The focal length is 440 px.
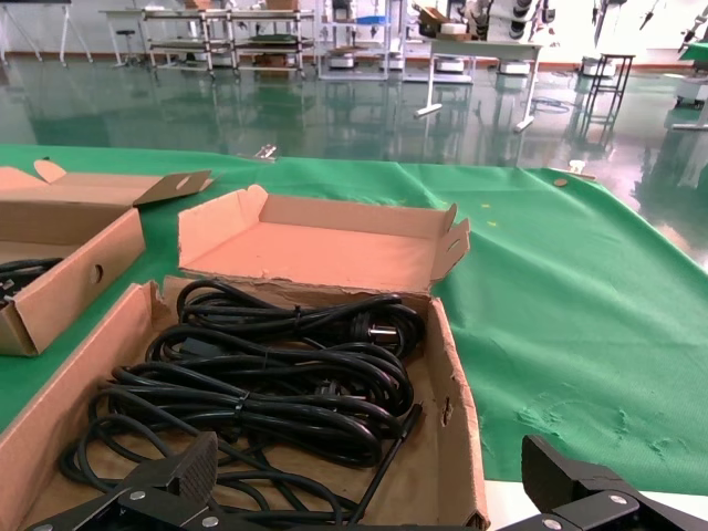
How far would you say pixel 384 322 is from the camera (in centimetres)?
32.9

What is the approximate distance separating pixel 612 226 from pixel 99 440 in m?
0.568

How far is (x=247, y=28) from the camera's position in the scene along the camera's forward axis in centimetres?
441.8

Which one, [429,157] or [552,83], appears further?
[552,83]

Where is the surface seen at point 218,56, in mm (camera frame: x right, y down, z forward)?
(-1476, -2257, 4618)

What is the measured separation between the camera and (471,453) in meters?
0.212

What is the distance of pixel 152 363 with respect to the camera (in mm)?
298

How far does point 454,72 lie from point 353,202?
4250mm

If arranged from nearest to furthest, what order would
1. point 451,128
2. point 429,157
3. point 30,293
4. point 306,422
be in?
point 306,422 → point 30,293 → point 429,157 → point 451,128

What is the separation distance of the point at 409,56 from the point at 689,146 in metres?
2.613

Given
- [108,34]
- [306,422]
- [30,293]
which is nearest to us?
[306,422]

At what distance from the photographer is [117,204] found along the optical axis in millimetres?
460

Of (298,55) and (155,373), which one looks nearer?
(155,373)

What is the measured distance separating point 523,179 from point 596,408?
17.32 inches

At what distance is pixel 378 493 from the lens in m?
0.247

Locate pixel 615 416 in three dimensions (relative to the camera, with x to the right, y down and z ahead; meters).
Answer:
(0.177, 0.102, 0.293)

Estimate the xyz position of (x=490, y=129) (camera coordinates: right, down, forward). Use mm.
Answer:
(956, -975, 3069)

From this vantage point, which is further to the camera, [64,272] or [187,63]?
[187,63]

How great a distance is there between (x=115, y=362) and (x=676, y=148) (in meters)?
3.479

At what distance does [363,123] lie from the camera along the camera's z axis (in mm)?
3195

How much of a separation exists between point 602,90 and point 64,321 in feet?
14.734

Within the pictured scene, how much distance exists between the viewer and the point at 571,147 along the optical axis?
9.149ft

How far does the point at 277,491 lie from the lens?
0.817 feet
